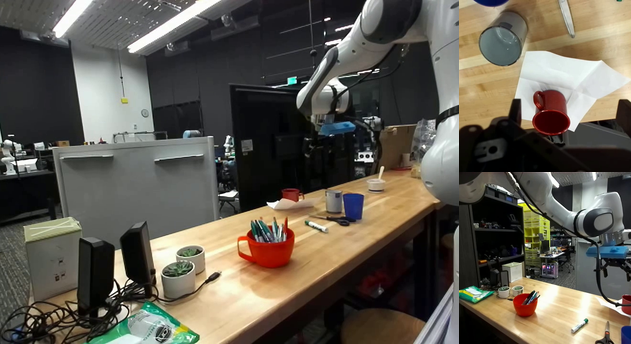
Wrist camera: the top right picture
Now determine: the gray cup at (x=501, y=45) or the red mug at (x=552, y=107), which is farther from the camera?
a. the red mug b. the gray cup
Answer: a.
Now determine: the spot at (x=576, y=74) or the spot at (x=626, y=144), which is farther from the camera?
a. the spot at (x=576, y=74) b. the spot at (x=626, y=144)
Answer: b.
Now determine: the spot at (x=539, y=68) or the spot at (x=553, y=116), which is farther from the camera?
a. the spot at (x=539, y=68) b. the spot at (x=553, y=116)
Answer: b.
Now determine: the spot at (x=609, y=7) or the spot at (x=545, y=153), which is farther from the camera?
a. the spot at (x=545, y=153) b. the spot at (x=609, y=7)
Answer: b.
